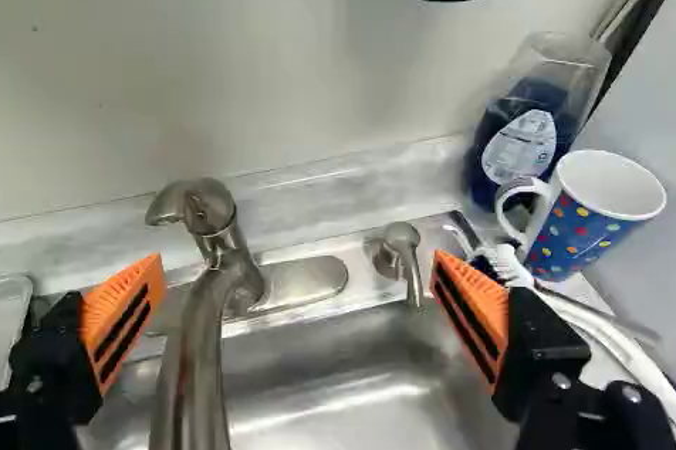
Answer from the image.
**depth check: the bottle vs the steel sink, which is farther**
the steel sink

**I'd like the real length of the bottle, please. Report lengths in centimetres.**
~21.1cm

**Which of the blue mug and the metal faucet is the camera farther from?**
the blue mug

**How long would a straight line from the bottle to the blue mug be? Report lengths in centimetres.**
~9.7cm

